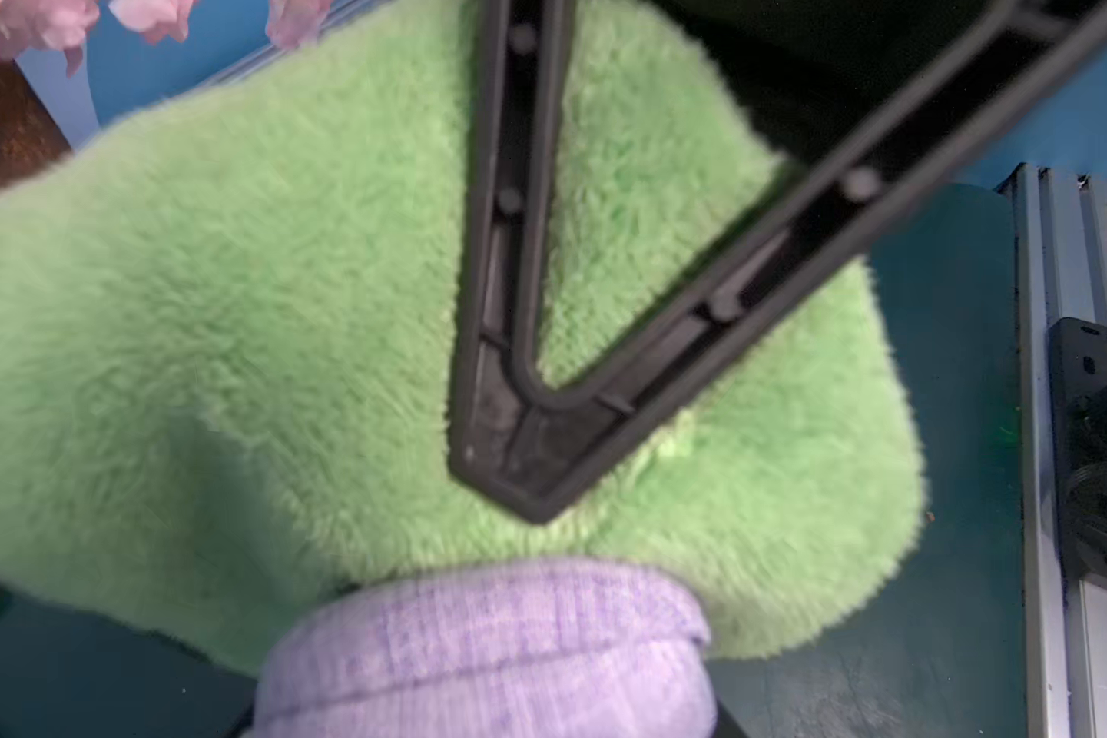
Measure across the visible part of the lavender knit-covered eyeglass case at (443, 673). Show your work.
Physical size ≈ 5.6 cm
Endpoints: (263, 673), (707, 673)
Apparent size = 707 - 263 = 444 px
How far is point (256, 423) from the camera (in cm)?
6.3
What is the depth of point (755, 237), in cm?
5.7
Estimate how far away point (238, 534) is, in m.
0.07
